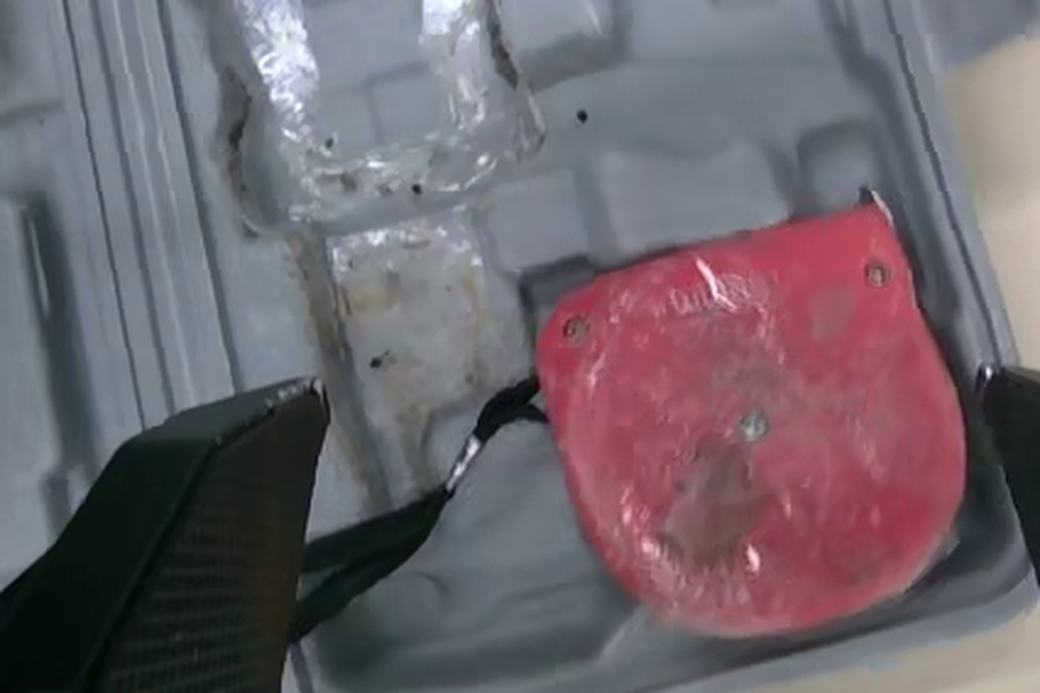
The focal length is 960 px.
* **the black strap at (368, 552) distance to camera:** 5.8 inches
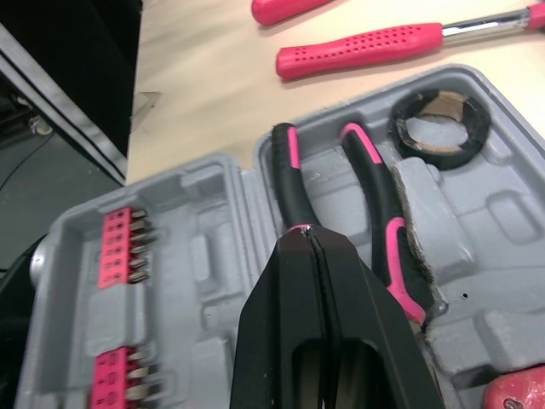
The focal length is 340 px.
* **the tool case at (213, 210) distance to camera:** 7.4 inches
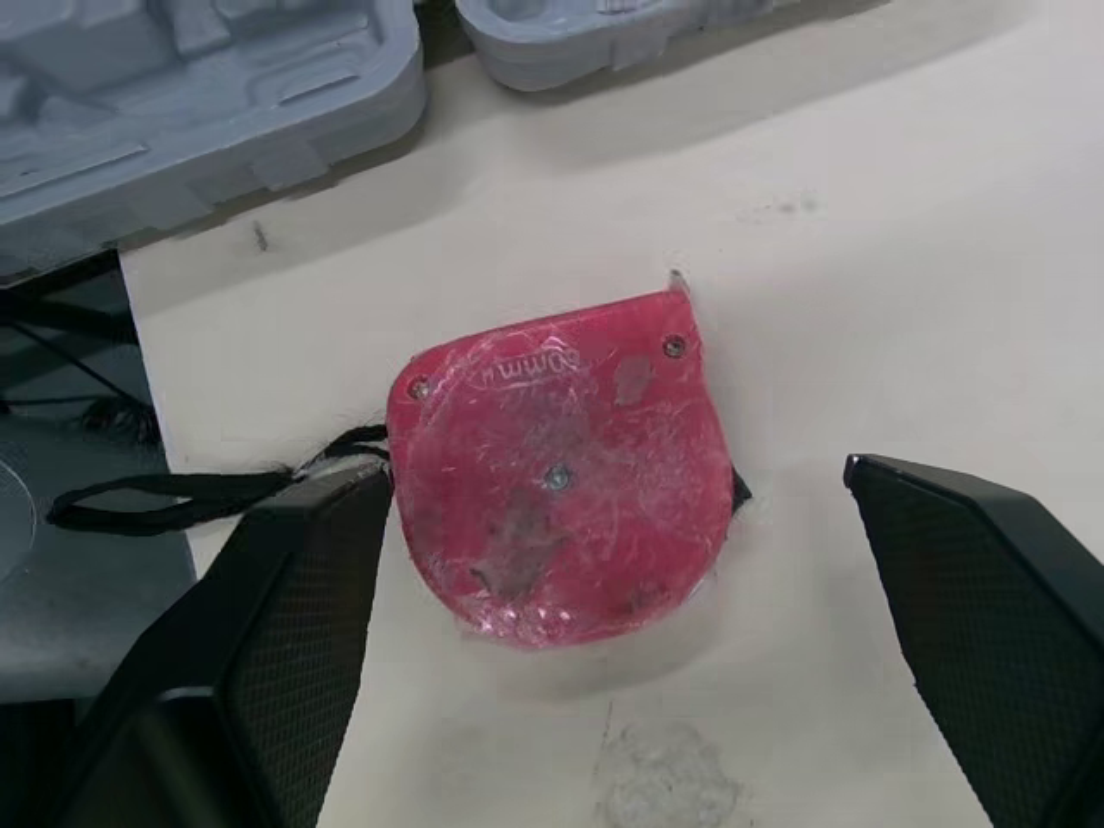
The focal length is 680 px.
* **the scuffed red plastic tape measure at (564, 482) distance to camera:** 4.3 inches
